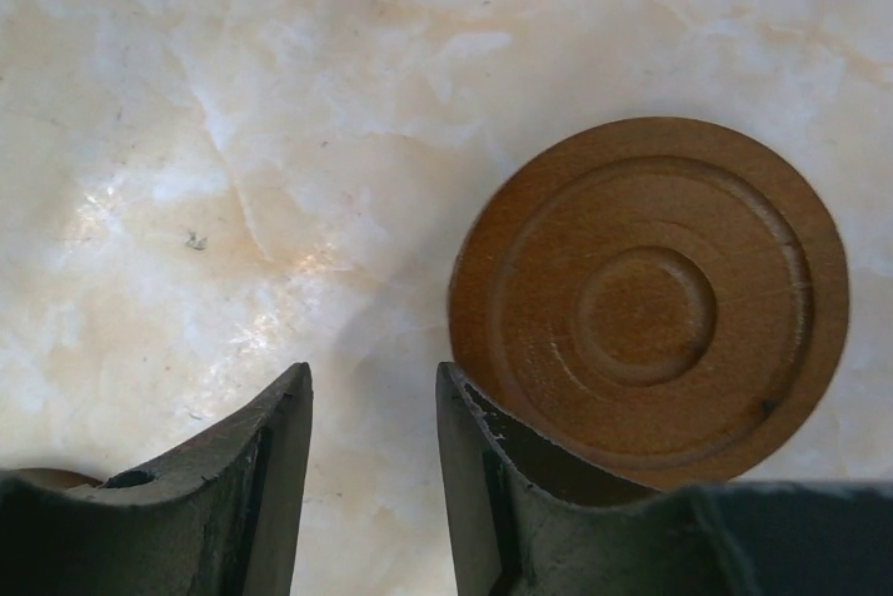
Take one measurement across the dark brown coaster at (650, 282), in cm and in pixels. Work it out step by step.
Physical span ≈ 10.7 cm
Opposite edges: (499, 190), (820, 396)
Span in the image = √((820 − 499)² + (396 − 190)²) = 381 px
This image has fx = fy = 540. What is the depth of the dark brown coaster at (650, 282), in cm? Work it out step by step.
Distance from the camera = focal length × physical span ÷ span in the image = 540 × 10.7 ÷ 381 = 15.2 cm
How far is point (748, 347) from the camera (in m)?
0.152
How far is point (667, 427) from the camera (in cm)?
15.6
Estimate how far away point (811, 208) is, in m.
0.143
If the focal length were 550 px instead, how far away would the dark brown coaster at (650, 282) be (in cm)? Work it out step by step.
Distance from the camera = focal length × physical span ÷ span in the image = 550 × 10.7 ÷ 381 = 15.4 cm
